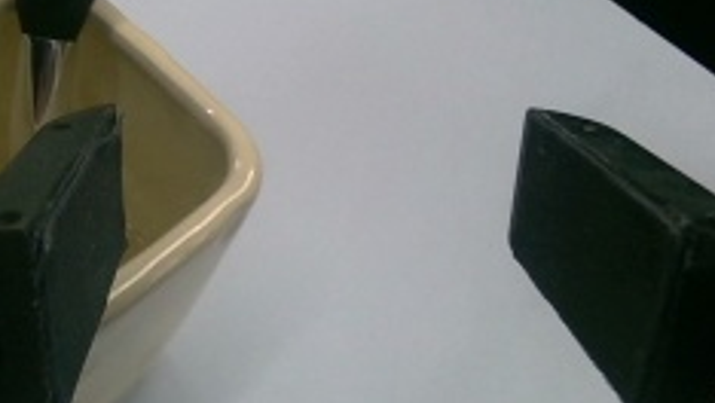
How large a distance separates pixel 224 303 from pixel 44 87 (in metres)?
0.12

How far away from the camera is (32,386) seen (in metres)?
0.07

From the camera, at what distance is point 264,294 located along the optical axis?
0.861ft

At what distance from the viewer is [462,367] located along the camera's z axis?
28.8cm

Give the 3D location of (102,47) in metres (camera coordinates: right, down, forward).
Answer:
(-0.066, -0.040, 0.161)

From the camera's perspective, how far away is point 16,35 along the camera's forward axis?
0.504ft

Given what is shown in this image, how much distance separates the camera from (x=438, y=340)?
0.29 m

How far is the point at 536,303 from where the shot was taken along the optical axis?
1.073 feet

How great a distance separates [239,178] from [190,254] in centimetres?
2.2

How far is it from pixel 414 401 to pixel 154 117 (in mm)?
160

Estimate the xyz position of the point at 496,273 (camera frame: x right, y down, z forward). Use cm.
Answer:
(6.3, 3.3, 32.7)

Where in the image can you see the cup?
(209,178)

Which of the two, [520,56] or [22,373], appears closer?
[22,373]

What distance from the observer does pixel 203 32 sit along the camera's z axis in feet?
1.08

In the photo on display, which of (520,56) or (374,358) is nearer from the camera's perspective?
(374,358)

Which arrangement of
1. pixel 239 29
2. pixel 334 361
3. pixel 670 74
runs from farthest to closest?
pixel 670 74 → pixel 239 29 → pixel 334 361

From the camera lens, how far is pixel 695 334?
7.9 cm

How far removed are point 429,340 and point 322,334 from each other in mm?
49
